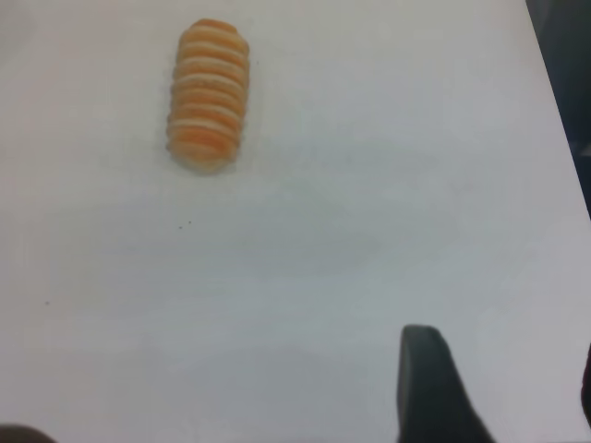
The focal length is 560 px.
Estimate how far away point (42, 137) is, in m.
0.48
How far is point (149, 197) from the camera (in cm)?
46.6
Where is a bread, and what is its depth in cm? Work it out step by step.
Position in the image: (208, 94)
Edges: (171, 92), (246, 100)
Apparent size = √((246 - 171)² + (100 - 92)²) = 75 px
Actual size ≈ 6.4 cm
Depth = focal length · actual size / apparent size = 560 · 6.4 / 75 = 47.8 cm
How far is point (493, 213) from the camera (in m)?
0.49
